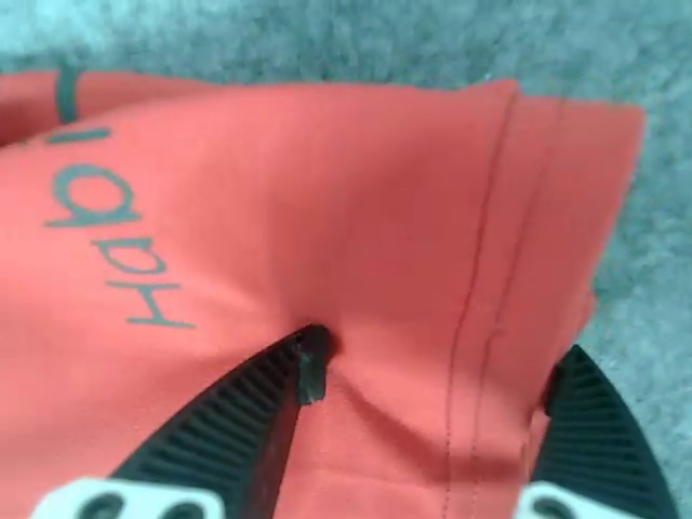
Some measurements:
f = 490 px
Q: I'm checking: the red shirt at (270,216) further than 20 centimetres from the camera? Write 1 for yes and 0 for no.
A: 0
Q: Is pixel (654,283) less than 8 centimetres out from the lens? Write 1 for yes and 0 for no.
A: 0
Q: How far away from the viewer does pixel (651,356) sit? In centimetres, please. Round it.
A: 13 centimetres
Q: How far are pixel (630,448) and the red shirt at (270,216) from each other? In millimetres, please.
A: 82 millimetres
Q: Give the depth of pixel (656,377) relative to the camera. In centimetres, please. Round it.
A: 13 centimetres
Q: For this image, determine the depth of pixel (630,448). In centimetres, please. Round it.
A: 8 centimetres
